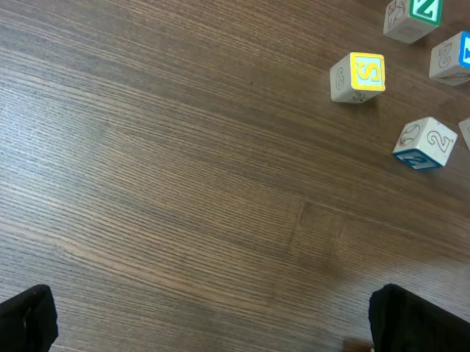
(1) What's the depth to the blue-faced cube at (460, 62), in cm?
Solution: approx. 27.2 cm
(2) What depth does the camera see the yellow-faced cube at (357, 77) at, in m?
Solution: approx. 0.252 m
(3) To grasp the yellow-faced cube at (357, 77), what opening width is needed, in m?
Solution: approx. 0.041 m
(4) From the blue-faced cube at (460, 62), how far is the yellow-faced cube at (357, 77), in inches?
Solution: approx. 3.9 in
